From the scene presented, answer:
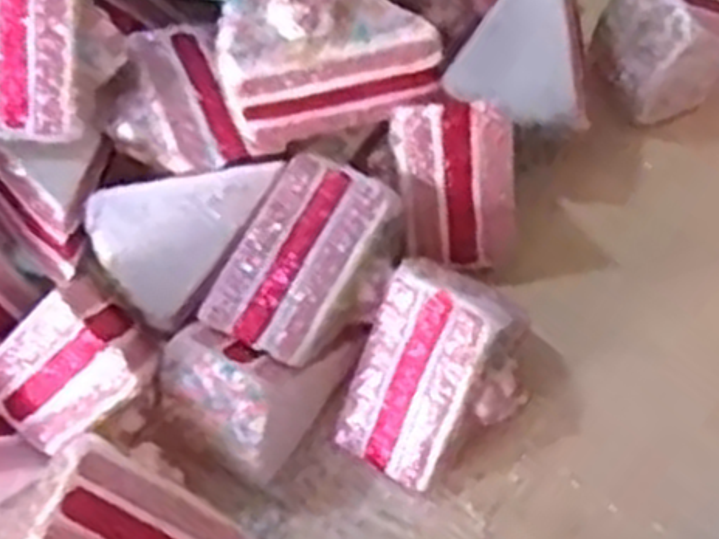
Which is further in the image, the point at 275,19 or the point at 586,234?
the point at 586,234

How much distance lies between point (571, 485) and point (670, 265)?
125 millimetres

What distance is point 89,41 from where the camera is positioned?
0.56 metres

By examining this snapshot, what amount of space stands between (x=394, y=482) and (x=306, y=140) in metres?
0.16

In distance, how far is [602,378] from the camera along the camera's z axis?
56.4 cm

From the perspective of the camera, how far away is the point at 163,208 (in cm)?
55.8

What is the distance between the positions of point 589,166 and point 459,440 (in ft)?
0.54

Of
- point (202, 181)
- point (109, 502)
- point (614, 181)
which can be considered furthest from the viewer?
point (614, 181)

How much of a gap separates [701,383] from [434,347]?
13.1 centimetres

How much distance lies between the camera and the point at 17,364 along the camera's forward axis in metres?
0.53

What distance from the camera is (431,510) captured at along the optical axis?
539 millimetres

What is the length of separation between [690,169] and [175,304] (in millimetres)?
264

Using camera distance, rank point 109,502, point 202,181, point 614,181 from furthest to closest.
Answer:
1. point 614,181
2. point 202,181
3. point 109,502

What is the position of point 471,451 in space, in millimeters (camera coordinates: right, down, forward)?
(50, 81, 548)

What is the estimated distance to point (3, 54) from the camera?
21.82 inches

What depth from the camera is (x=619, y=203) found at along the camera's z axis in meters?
0.61

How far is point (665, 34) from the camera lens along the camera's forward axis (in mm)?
586

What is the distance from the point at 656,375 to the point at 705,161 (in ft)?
0.41

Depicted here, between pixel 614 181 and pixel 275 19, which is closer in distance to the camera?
pixel 275 19

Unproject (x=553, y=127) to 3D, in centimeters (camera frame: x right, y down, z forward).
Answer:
(9.1, -6.6, 58.0)

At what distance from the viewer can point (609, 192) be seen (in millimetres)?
613

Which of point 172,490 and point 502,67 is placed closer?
point 172,490

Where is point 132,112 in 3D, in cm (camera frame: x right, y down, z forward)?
(-10.3, -7.2, 57.4)
